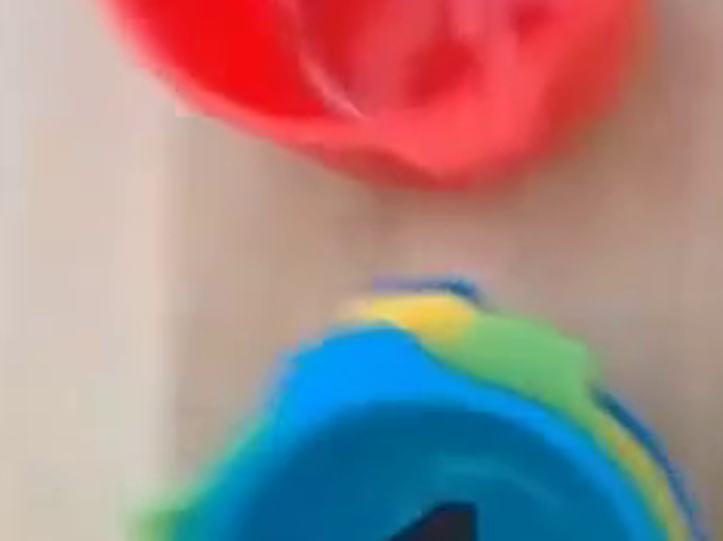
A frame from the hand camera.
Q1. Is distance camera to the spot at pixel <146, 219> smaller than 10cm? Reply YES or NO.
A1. NO

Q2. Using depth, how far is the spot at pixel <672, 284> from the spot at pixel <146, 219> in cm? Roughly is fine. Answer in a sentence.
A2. The distance is about 10cm.

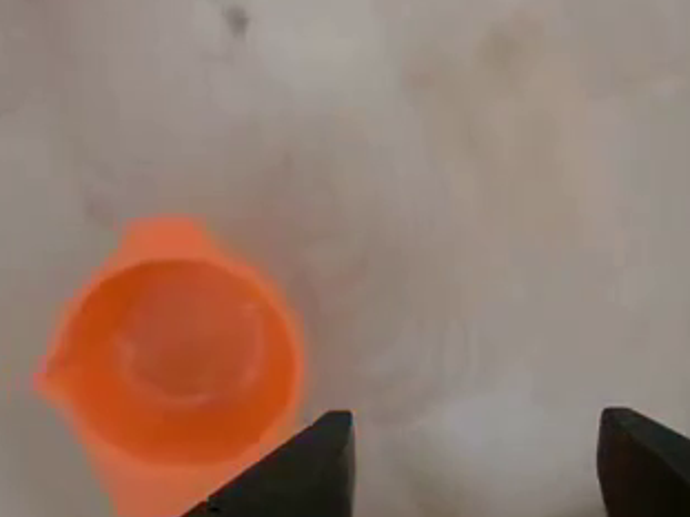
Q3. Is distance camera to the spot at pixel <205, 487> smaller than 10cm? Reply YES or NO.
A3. NO

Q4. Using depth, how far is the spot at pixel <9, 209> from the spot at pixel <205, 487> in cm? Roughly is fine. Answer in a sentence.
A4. The distance is about 9cm.

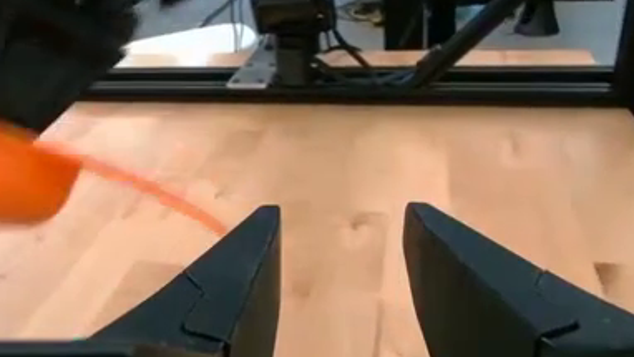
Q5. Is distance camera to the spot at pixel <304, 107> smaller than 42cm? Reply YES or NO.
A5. NO

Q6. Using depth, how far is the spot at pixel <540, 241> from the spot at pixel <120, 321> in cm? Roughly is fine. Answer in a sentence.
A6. The distance is about 40cm.

